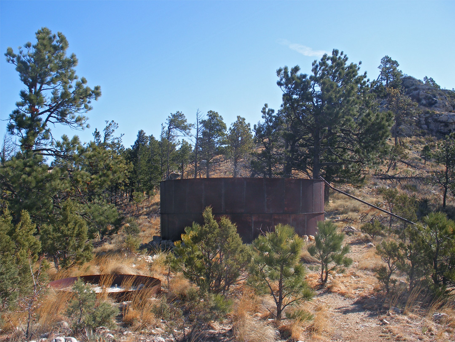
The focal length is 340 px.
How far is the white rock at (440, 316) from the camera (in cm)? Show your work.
Endpoints: (432, 318), (448, 315)
Actual span ≈ 30.3 cm
Span in pixels = √((448 − 432)² + (318 − 315)²) = 16 px
Distance from the camera = focal length × actual span / span in pixels = 340 × 30.3 / 16 = 643.9 cm
